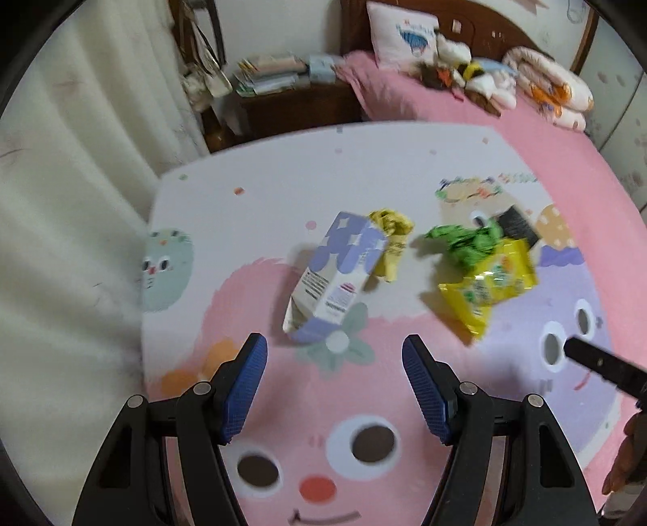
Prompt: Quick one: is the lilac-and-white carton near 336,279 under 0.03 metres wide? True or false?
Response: False

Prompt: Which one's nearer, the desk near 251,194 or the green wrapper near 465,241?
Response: The green wrapper

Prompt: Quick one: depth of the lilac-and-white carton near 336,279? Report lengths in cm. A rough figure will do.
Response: Approx. 20 centimetres

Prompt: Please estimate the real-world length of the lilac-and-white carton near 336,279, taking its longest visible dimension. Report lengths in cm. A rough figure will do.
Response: Approx. 12 centimetres

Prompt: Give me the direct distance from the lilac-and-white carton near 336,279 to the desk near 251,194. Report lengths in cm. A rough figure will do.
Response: Approx. 19 centimetres

